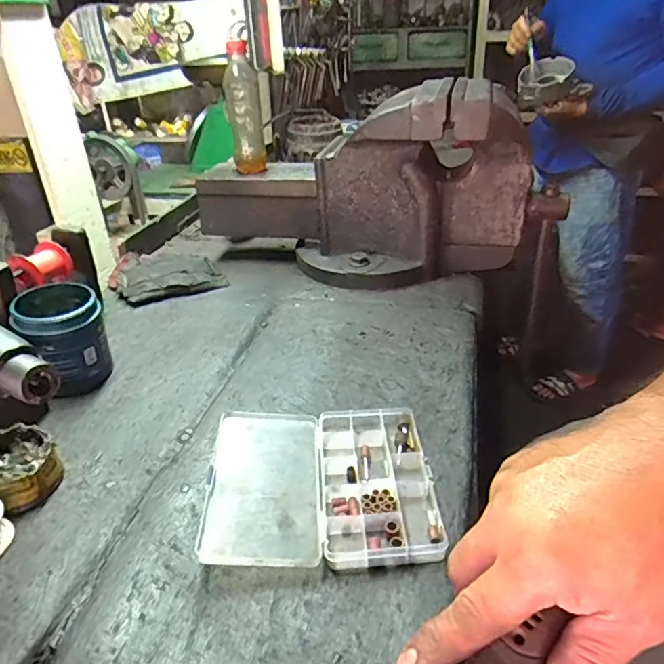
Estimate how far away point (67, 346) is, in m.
0.58
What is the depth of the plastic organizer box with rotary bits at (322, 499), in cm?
49.1
